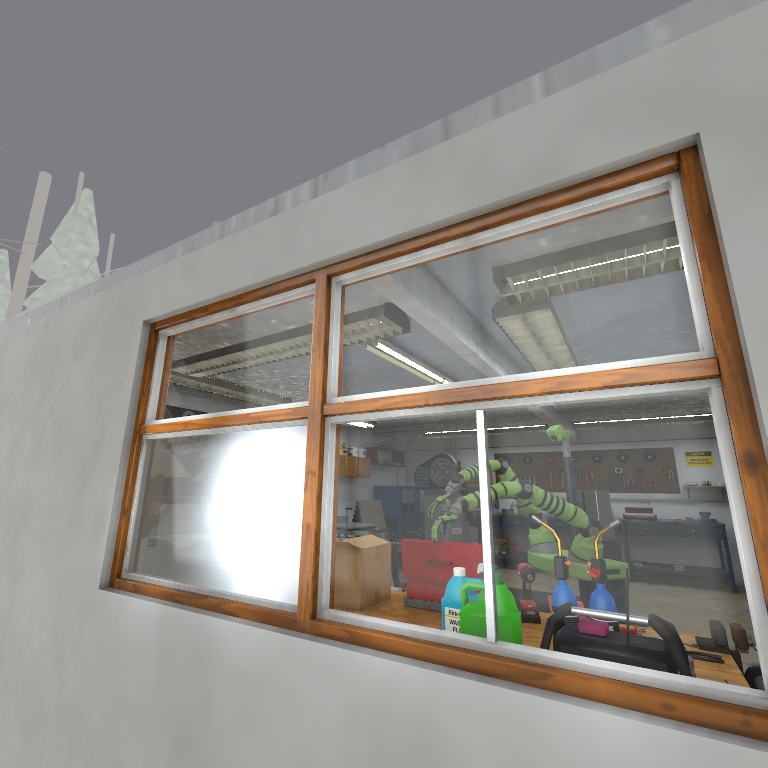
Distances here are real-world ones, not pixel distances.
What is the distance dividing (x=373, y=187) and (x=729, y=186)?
1.022 m

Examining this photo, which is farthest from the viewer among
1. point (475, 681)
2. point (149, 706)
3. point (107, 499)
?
point (107, 499)

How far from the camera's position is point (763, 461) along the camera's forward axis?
2.691 ft

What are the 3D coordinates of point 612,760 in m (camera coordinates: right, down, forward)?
(0.448, 0.739, 0.806)

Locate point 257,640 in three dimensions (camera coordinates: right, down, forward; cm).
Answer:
(-40.1, 81.3, 130.3)

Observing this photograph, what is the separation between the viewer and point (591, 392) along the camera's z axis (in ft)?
3.377

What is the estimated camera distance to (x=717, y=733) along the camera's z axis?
2.497ft

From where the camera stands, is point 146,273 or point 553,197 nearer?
point 553,197

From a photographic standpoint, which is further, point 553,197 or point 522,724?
point 553,197

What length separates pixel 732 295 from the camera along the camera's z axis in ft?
2.925

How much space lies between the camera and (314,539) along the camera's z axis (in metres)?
1.327

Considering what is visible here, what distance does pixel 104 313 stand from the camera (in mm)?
2349

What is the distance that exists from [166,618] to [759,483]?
184.6 centimetres

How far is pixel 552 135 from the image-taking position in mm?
1167

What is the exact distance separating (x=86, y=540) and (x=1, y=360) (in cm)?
202.1

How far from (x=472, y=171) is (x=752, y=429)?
995 mm

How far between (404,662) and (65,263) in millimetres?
11297

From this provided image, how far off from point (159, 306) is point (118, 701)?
1.677m

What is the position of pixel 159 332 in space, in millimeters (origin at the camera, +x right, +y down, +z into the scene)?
(-1161, -266, 2126)

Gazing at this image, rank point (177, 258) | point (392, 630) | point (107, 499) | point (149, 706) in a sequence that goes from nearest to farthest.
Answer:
1. point (392, 630)
2. point (149, 706)
3. point (107, 499)
4. point (177, 258)

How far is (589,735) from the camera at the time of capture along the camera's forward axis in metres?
0.833

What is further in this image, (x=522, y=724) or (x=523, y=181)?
(x=523, y=181)

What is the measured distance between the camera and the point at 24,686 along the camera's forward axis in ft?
6.309
